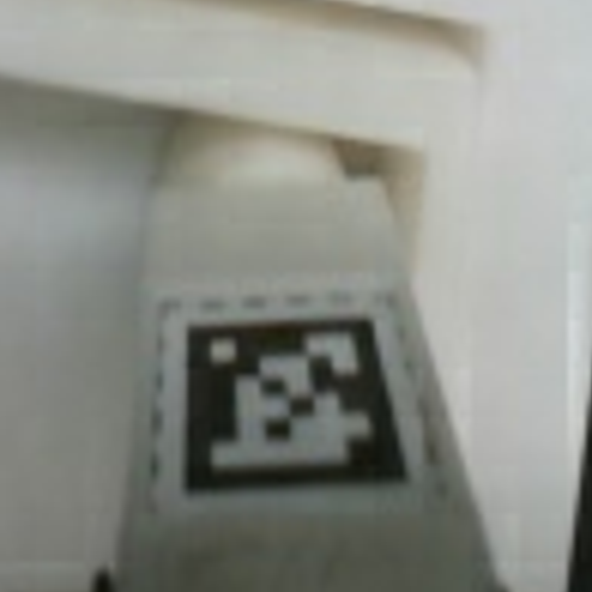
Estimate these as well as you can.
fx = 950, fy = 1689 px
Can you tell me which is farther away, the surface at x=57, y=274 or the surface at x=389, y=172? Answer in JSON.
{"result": "surface at x=57, y=274"}
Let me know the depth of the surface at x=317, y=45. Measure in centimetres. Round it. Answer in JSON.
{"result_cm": 12}
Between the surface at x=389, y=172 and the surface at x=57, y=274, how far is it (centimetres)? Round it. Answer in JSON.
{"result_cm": 5}
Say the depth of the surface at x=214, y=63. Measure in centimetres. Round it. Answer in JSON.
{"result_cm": 12}
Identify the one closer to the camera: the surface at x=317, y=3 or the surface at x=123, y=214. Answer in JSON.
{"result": "surface at x=317, y=3"}
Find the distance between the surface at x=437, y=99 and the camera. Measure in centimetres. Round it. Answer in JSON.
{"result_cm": 12}
